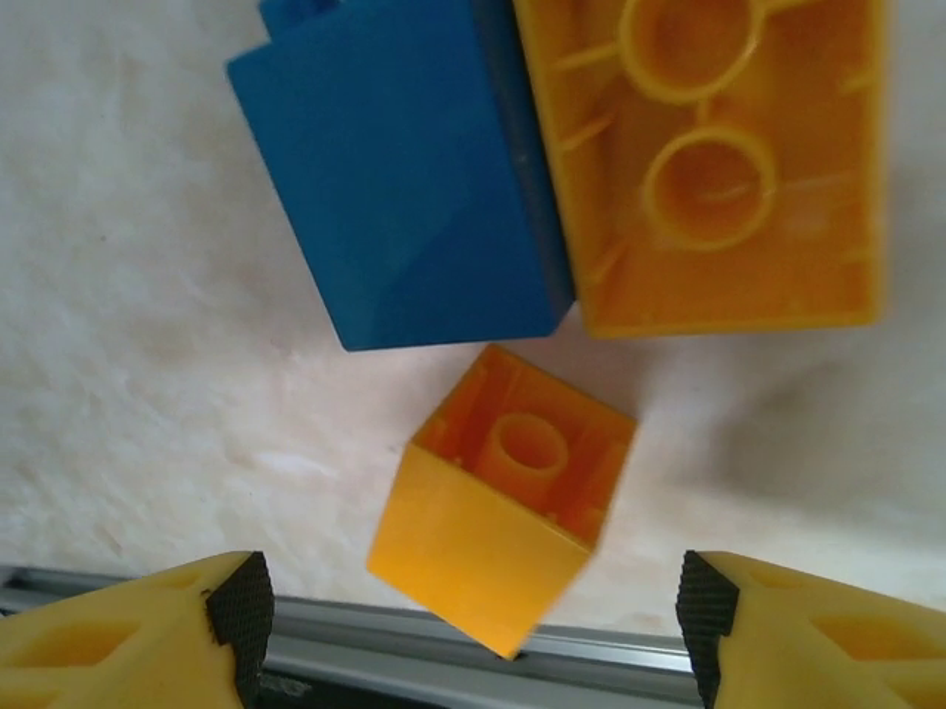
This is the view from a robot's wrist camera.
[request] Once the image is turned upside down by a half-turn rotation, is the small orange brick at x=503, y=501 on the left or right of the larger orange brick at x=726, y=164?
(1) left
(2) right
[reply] 2
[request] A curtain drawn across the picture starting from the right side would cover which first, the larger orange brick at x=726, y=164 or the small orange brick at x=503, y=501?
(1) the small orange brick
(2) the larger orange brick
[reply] 2
